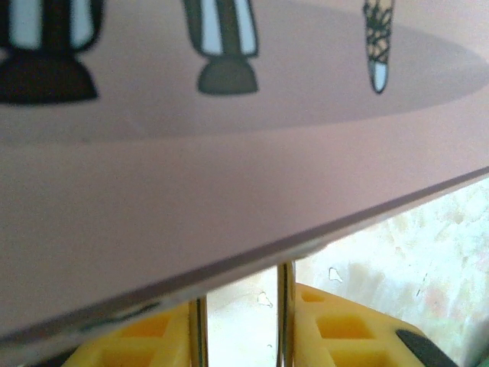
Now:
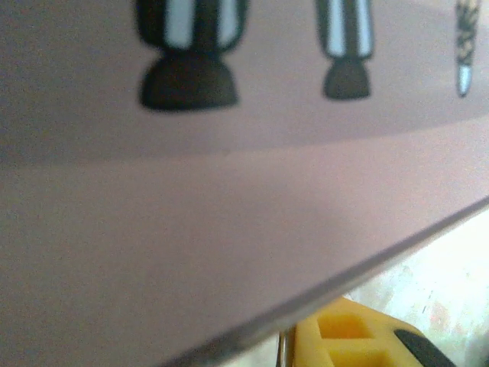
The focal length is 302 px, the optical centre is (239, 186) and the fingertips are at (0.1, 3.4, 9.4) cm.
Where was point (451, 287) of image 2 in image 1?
[446, 271]
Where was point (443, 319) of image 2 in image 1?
[439, 303]
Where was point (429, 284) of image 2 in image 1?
[422, 266]
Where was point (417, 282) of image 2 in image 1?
[410, 265]
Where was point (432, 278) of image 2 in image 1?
[425, 261]
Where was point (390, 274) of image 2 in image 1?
[381, 255]
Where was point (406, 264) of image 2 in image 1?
[398, 246]
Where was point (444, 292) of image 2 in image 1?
[438, 275]
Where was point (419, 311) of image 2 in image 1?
[413, 293]
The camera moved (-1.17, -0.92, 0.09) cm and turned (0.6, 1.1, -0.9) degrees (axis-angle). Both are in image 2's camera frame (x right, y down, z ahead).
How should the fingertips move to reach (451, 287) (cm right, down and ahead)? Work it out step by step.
Same point in image 1: (446, 271)
Lens distortion: small
With the camera's turn undone = (446, 271) rotated by (-0.6, -1.1, 0.9) degrees = (437, 276)
Shift in x = 437 − 451 = -14 px
Pixels from centre = 437 − 239 = 198 px
Depth = (focal length × move right − pixels from centre × move ahead) / shift = (302 × (-1.17) − 198 × 0.09) / (-14) = (-353.34 − 17.82) / (-14) = -371.16 / (-14) = 26.5 cm
Right of the camera ≈ 18.9 cm
Down from the camera ≈ 9.1 cm
Offset = (right, down, depth) − fingertips = (18.9, 9.1, 26.5) − (0.1, 3.4, 9.4) = (18.8, 5.7, 17.1) cm
Would the fingertips close on that exact spot? no
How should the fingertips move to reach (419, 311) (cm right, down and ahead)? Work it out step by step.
Same point in image 1: (413, 293)
Lens distortion: small
With the camera's turn undone = (413, 293) rotated by (-0.6, -1.1, 0.9) degrees = (404, 298)
Shift in x = 404 − 419 = -15 px
Pixels from centre = 404 − 239 = 165 px
Depth = (focal length × move right − pixels from centre × move ahead) / shift = (302 × (-1.17) − 165 × 0.09) / (-15) = (-353.34 − 14.85) / (-15) = -368.19 / (-15) = 24.5 cm
Right of the camera ≈ 14.9 cm
Down from the camera ≈ 10.3 cm
Offset = (right, down, depth) − fingertips = (14.9, 10.3, 24.5) − (0.1, 3.4, 9.4) = (14.8, 6.9, 15.1) cm
Would the fingertips close on that exact spot? no
